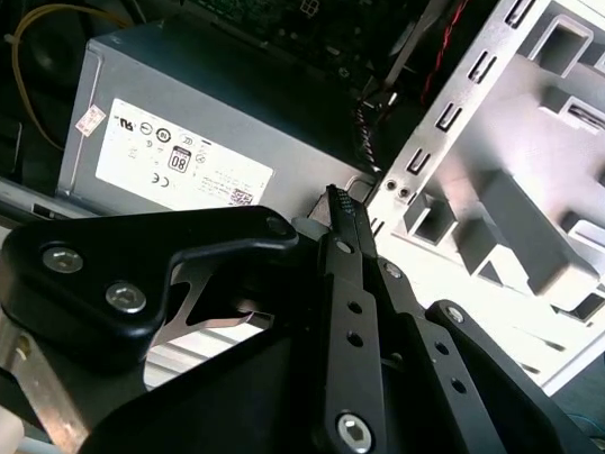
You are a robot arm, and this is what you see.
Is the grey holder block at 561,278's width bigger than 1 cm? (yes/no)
yes
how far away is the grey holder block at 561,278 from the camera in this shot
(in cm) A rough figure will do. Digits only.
25
